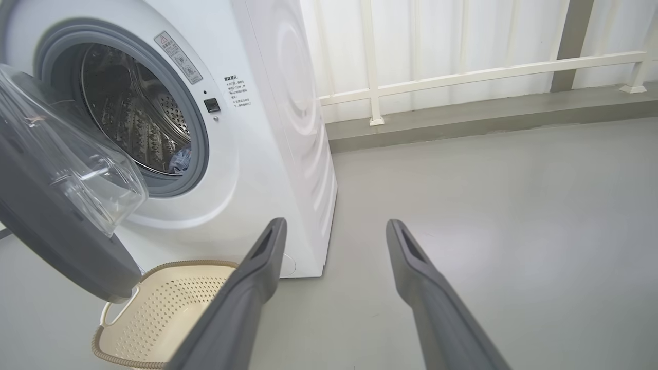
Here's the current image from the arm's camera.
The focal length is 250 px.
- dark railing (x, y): not in the image
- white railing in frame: true
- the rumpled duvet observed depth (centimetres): not in the image
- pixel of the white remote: not in this picture
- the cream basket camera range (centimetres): 56
